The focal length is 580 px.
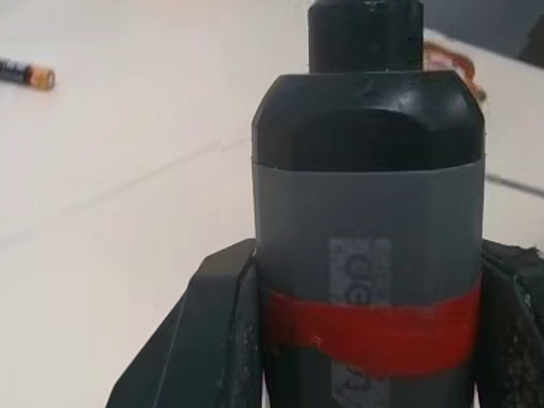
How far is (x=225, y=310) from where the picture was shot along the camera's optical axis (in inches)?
2.91

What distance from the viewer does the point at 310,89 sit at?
0.07 metres

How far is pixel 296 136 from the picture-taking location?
0.244ft

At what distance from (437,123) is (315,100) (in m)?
0.02

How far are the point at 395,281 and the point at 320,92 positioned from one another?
2.6 cm

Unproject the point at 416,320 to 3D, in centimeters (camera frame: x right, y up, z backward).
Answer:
(1.8, -1.5, -7.2)

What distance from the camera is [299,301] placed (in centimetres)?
7.7

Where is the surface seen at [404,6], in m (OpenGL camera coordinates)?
(0.018, 0.026, -0.075)

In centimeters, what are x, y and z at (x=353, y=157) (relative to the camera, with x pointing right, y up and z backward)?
(1.0, 0.6, -7.1)

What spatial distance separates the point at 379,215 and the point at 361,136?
1.0 centimetres

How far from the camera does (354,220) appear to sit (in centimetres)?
7.2

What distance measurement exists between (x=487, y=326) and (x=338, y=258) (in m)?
0.02

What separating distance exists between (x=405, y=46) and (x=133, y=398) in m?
0.06

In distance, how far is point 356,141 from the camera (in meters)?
0.07

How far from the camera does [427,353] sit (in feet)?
0.24

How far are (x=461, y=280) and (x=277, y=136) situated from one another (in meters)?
0.03

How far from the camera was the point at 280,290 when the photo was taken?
7.9 cm

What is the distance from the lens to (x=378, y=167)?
0.232 feet
